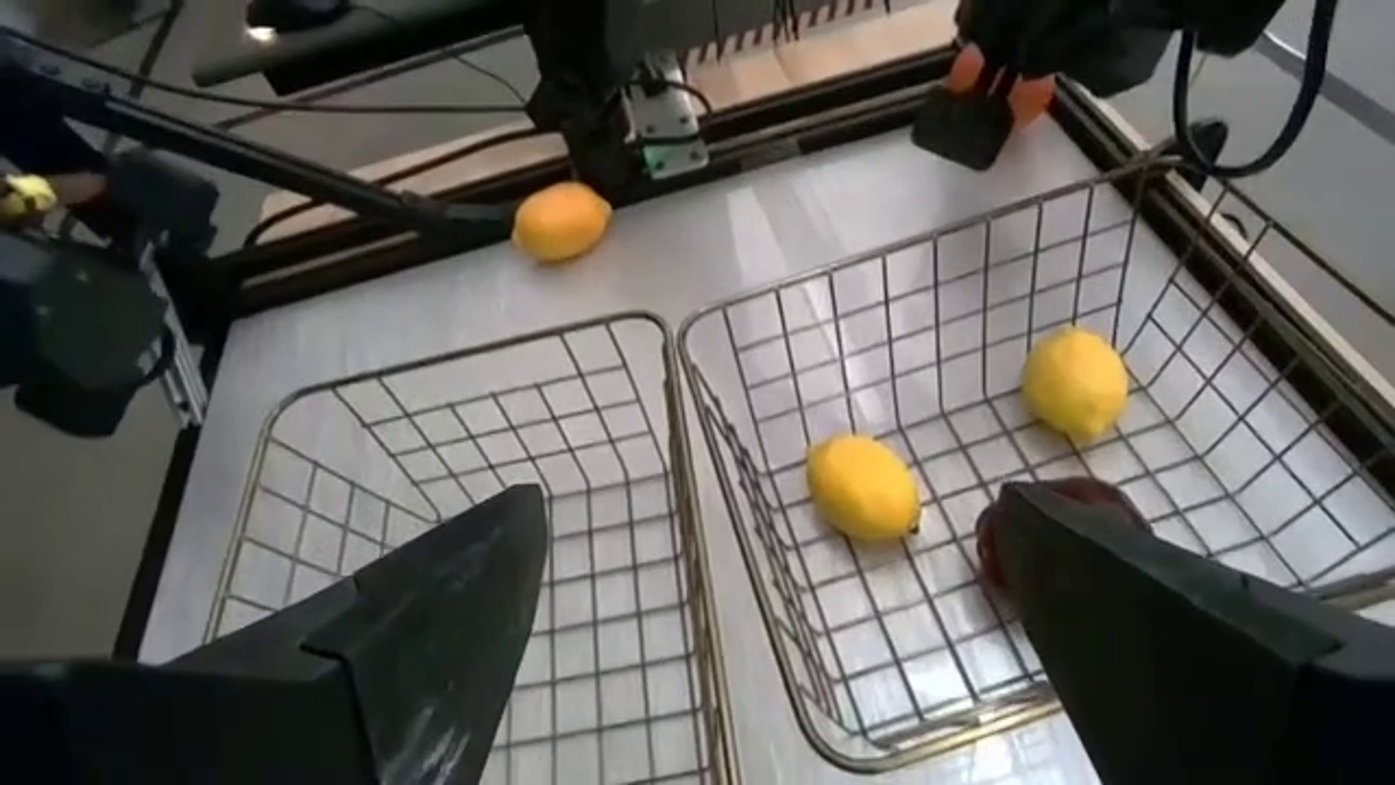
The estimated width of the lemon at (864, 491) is six centimetres.
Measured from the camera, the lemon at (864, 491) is thirty-seven centimetres away.
